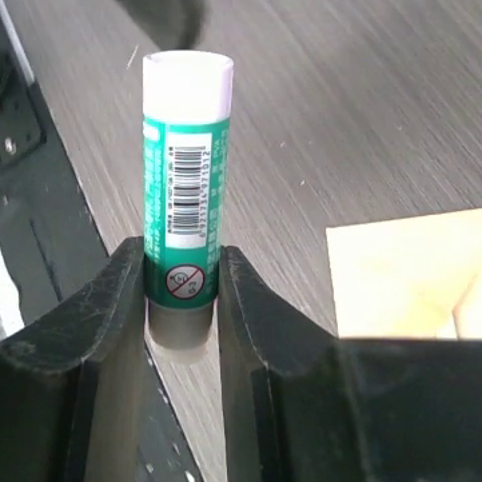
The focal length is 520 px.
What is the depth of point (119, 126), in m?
0.469
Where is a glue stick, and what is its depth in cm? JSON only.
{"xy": [184, 83], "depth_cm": 10.6}
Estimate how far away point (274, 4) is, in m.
0.426
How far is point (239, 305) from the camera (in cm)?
9.7
